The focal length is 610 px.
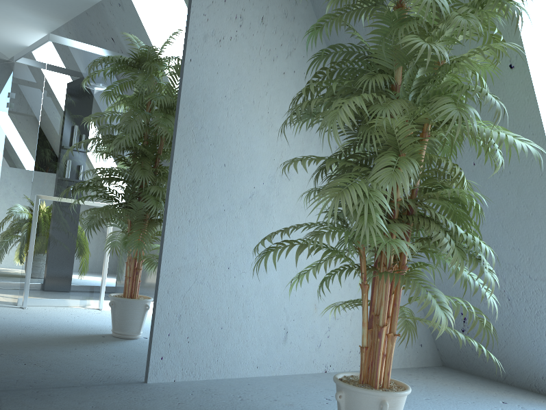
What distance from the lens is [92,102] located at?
8.66 feet

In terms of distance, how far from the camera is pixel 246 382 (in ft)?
10.00

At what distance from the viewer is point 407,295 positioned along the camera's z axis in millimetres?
3922

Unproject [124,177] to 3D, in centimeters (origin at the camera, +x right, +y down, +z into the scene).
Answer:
(-67, -12, 274)

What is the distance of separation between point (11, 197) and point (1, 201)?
4 cm

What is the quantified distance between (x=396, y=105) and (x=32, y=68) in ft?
4.89

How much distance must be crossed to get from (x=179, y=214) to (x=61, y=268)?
0.60 meters

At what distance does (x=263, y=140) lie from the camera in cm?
319

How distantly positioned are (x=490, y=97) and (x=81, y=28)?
5.61 ft

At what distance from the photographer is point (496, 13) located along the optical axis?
2.07 m

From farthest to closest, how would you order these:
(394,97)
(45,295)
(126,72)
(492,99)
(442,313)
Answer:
(126,72) > (45,295) > (394,97) > (442,313) > (492,99)

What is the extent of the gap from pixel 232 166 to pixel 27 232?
41.2 inches

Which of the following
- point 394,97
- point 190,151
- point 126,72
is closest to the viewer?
point 394,97

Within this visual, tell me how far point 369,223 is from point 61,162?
1406mm

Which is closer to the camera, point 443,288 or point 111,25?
point 111,25

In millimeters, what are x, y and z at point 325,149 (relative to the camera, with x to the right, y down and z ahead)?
(294, -315, 3450)

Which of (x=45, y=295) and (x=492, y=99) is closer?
(x=492, y=99)

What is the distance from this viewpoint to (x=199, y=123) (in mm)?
2950

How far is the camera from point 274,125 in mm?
3227

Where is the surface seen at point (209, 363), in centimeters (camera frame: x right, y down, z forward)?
(-32, 79, 302)

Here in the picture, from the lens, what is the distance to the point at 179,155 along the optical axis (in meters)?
2.89

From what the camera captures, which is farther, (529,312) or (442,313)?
(529,312)

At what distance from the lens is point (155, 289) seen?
2.84 m
